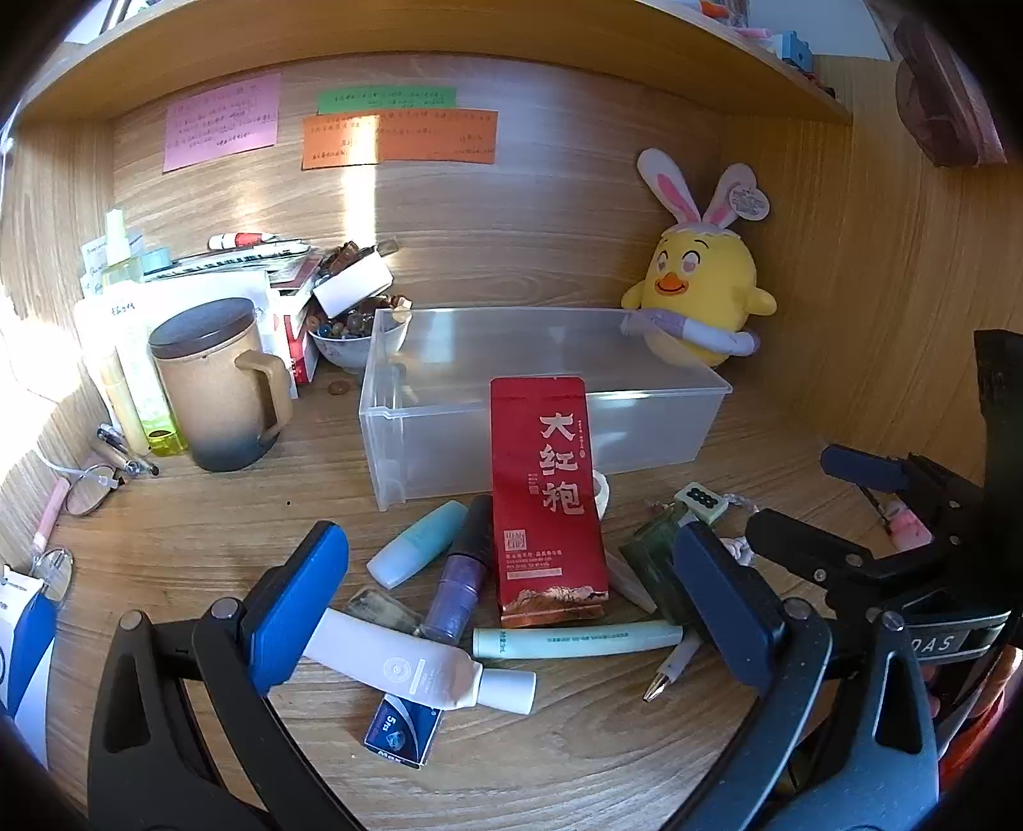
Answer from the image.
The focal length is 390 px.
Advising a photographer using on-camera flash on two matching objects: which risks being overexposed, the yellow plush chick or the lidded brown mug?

the lidded brown mug

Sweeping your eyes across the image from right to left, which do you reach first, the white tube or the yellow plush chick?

the yellow plush chick

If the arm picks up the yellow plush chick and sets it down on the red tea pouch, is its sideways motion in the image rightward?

no

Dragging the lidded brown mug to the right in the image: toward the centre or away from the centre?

toward the centre

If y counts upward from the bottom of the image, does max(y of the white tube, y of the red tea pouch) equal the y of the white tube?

no

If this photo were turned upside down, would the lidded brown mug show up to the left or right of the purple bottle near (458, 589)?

right

